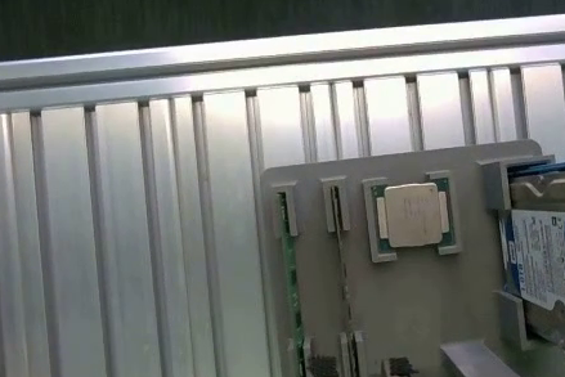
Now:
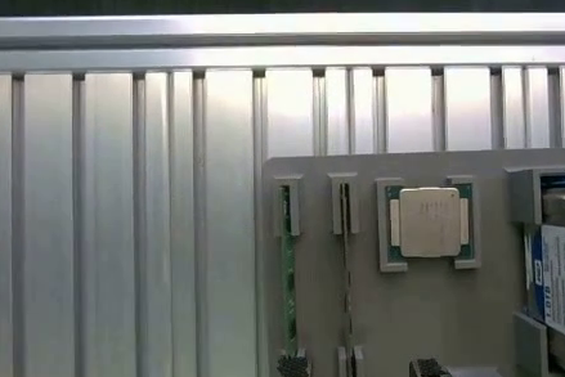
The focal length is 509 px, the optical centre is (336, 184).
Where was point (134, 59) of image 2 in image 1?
[137, 89]
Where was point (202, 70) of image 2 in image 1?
[200, 94]
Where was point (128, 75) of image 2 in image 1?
[133, 103]
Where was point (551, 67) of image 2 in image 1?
[513, 67]
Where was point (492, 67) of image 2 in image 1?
[460, 71]
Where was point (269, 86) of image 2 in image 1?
[261, 104]
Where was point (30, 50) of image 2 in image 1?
[43, 88]
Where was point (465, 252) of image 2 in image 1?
[446, 239]
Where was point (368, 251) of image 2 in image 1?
[360, 245]
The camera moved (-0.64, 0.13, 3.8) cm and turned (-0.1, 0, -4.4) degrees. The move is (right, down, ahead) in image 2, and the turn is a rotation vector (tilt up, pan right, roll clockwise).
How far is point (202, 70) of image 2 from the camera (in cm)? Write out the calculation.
Match in image 1: (200, 94)
Lens distortion: small
Corrected for the turn = (200, 94) rotated by (0.1, 0, 4.4) degrees = (207, 83)
Parallax in y = 83 - 70 = 13 px
Pixels from centre = 83 - 184 = -101 px
Depth = (focal length · move down - pixels from centre · move ahead) / parallax = (509 · 0.13 - (-101) · 3.8) / 13 = (66.17 - (-383.8)) / 13 = 449.97 / 13 = 34.6 cm
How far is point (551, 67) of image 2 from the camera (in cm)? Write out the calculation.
Match in image 1: (513, 67)
Lens distortion: small
Corrected for the turn = (513, 67) rotated by (0.1, 0, 4.4) degrees = (522, 80)
Parallax in x = 522 - 551 = -29 px
Pixels from centre = 522 - 336 = 186 px
Depth = (focal length · move right - pixels from centre · move ahead) / parallax = (509 · (-0.64) - 186 · 3.8) / (-29) = (-325.76 - 706.8) / (-29) = -1032.56 / (-29) = 35.6 cm
